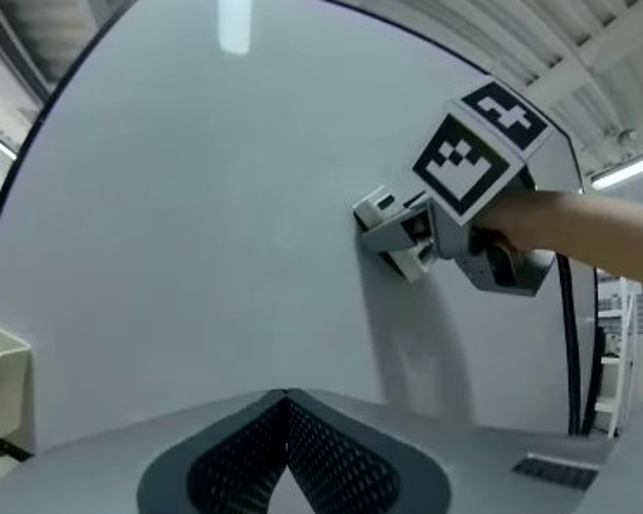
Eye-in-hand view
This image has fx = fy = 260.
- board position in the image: 184,218
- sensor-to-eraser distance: 29.8 centimetres
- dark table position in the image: Not in frame
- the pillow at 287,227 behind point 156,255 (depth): Not in the image
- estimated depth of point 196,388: 23.1 centimetres
